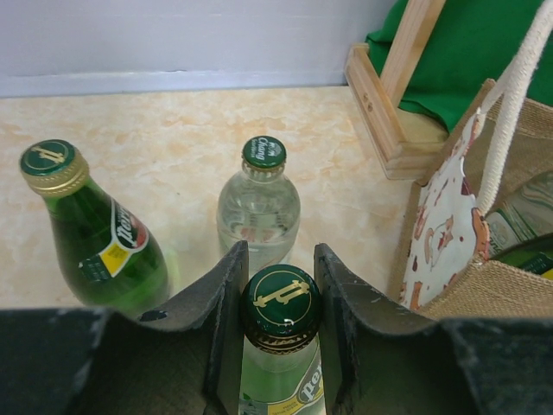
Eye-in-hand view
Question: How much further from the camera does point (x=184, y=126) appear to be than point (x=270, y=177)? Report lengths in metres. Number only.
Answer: 0.238

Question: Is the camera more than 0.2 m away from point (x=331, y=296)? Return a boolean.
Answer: False

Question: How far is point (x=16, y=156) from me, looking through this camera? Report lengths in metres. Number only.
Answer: 0.390

